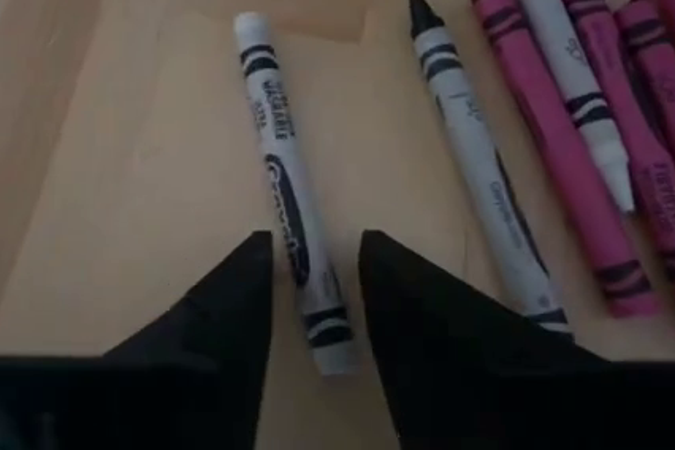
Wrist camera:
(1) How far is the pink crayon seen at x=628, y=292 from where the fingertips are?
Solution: It's 0.058 meters.
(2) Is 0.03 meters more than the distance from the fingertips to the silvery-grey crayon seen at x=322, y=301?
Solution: Yes
